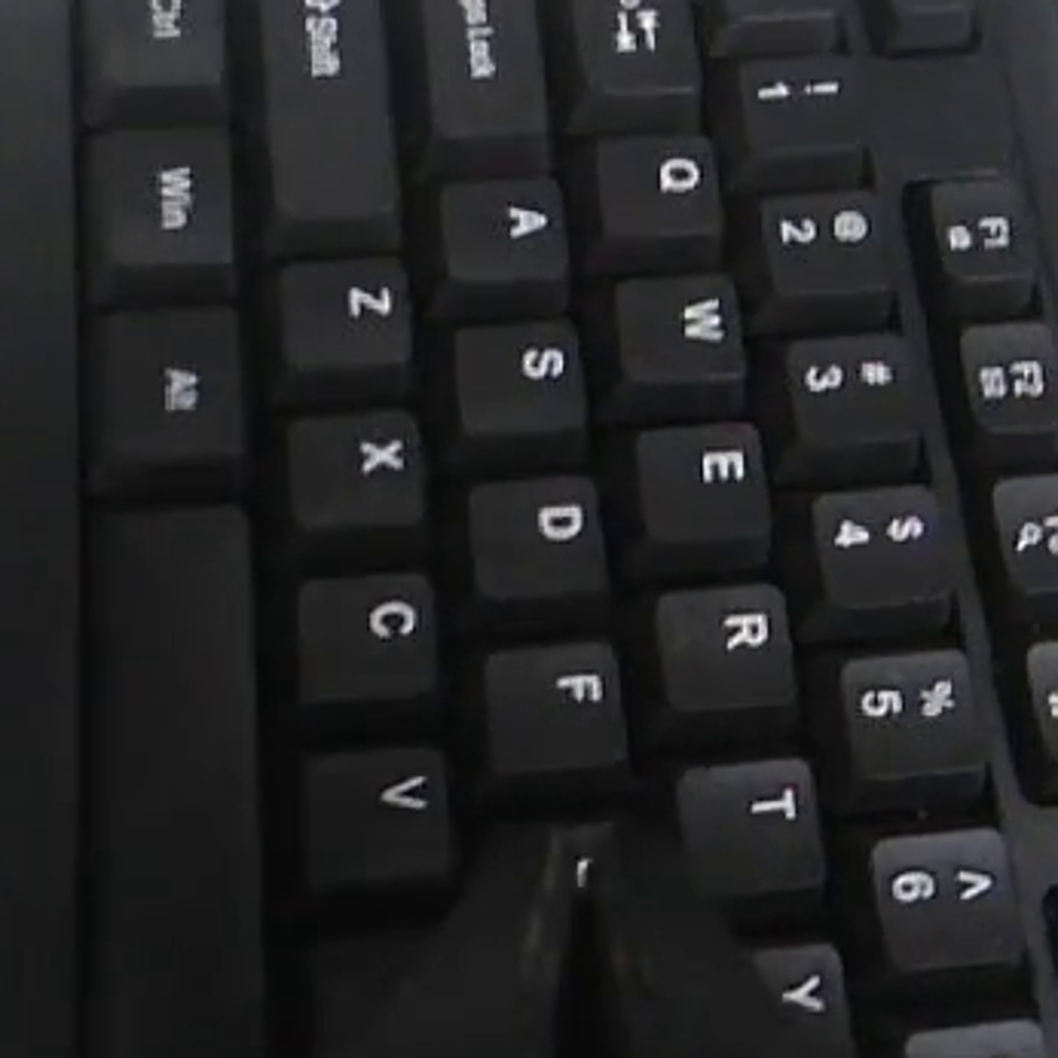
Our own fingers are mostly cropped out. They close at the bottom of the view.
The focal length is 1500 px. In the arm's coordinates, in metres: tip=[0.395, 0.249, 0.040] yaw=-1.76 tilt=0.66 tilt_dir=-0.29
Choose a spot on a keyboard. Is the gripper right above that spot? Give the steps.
Keyboard: pixel (551, 377)
Where the gripper would land: (546, 1021)
Error right in the image ≈ 0.000 m
Error up in the image ≈ 0.070 m
Image right, in the arm's axes = (cos(yaw), sin(yaw)) = (cos(-1.76), sin(-1.76)) = (-0.188, -0.982)
Image up, in the arm's axes = (-sin(yaw), cos(yaw)) = (0.982, -0.188)
Move = error right × image right + error up × image up = 0.000 × (-0.188, -0.982) + 0.070 × (0.982, -0.188) = (0.069, -0.013) m
Target = tip + move = (0.395, 0.249) + (0.069, -0.013) = (0.464, 0.236) m
Length of the move = √(0.069² + (-0.013)²) = 0.070 m
Lined up (within 0.02 m)? 0.070 ≥ 0.02, so no
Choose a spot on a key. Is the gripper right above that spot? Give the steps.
Key: pixel (157, 188)
Where the gripper would land: (546, 1021)
Error right in the image ≈ -0.045 m
Error up in the image ≈ 0.093 m
Image right, in the arm's axes = (cos(yaw), sin(yaw)) = (cos(-1.76), sin(-1.76)) = (-0.188, -0.982)
Image up, in the arm's axes = (-sin(yaw), cos(yaw)) = (0.982, -0.188)
Move = error right × image right + error up × image up = -0.045 × (-0.188, -0.982) + 0.093 × (0.982, -0.188) = (0.100, 0.027) m
Target = tip + move = (0.395, 0.249) + (0.100, 0.027) = (0.495, 0.276) m
Length of the move = √(0.100² + 0.027²) = 0.104 m
Lined up (within 0.02 m)? 0.104 ≥ 0.02, so no
